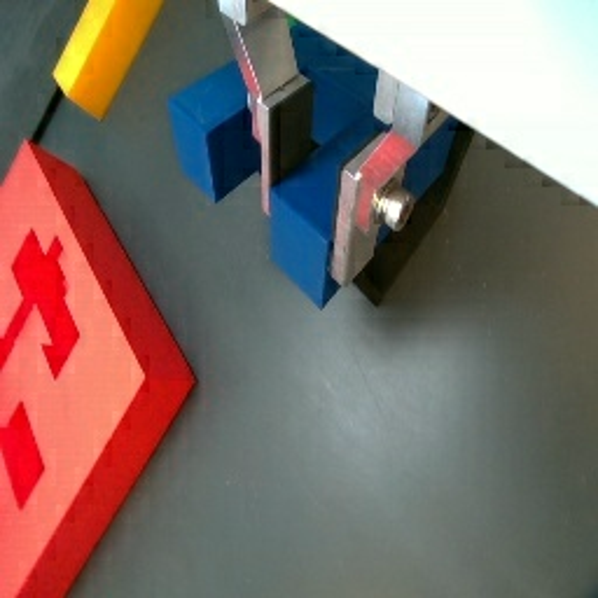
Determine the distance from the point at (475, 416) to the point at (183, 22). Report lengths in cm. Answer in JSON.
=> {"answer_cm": 34.7}
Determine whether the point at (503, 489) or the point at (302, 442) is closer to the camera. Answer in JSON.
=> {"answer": "point at (503, 489)"}
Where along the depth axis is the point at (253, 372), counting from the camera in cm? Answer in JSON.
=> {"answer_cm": 25.8}
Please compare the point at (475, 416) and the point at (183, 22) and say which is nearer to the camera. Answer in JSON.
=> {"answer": "point at (475, 416)"}
